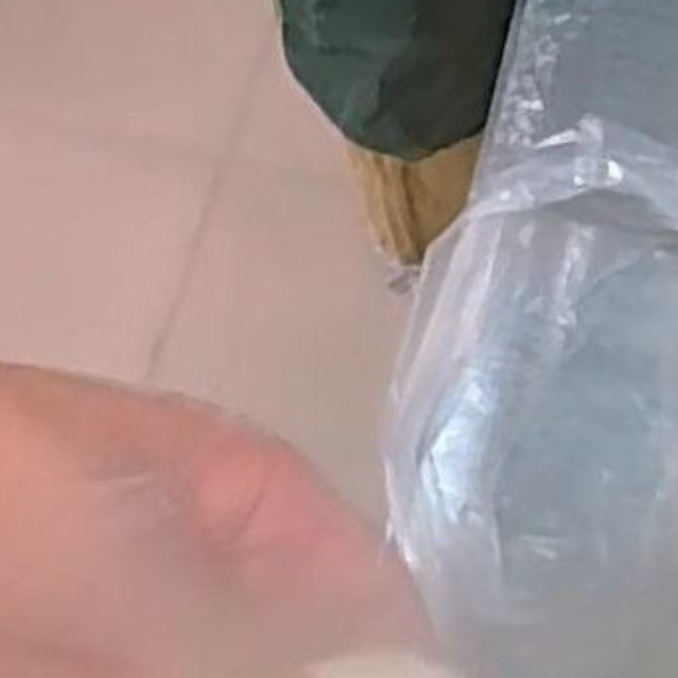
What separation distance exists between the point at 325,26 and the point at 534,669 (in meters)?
0.600

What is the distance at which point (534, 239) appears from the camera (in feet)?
2.064

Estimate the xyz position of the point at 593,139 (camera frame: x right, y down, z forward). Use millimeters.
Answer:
(114, -90, 596)

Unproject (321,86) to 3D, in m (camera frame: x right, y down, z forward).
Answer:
(-0.015, -0.213, 1.128)

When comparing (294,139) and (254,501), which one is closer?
(254,501)

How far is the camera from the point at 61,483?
0.274m

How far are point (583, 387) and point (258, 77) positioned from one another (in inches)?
42.80

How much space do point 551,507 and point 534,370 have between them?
0.213 feet

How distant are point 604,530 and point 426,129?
596 millimetres

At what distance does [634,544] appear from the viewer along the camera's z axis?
58.3cm

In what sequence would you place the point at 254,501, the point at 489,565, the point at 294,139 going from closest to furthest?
the point at 254,501
the point at 489,565
the point at 294,139

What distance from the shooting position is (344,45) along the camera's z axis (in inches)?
41.08

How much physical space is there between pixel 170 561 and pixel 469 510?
13.22 inches

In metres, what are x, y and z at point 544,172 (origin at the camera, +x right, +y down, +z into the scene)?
(0.092, -0.075, 0.598)

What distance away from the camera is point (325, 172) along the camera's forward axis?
1608 millimetres

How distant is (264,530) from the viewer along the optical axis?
0.307 metres

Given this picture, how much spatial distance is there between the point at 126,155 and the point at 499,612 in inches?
46.00

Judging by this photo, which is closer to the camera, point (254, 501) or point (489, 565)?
point (254, 501)

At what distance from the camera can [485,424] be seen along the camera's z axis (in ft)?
2.010

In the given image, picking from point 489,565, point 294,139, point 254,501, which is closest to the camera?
point 254,501

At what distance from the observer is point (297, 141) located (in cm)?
160.8

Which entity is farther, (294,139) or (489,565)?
(294,139)

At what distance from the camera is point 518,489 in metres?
0.602
